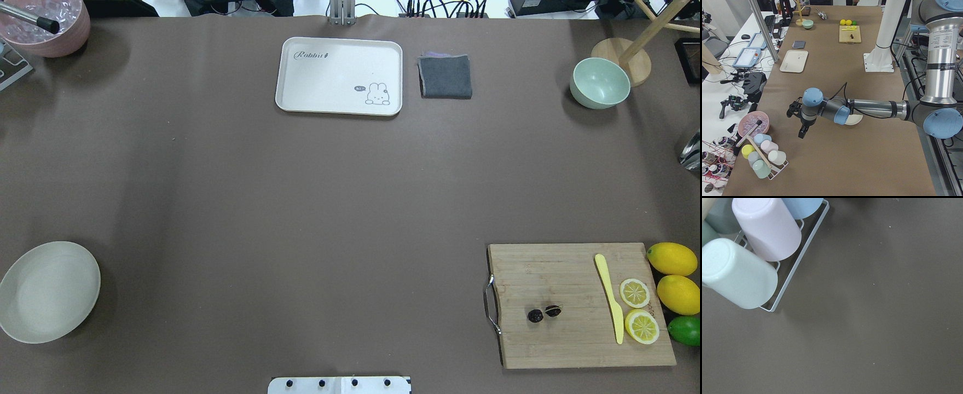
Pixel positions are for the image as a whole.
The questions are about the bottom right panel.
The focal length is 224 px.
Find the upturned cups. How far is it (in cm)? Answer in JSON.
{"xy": [765, 221], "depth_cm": 27.1}
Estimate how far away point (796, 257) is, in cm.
41.4
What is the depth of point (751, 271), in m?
0.28
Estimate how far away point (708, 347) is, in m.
0.40
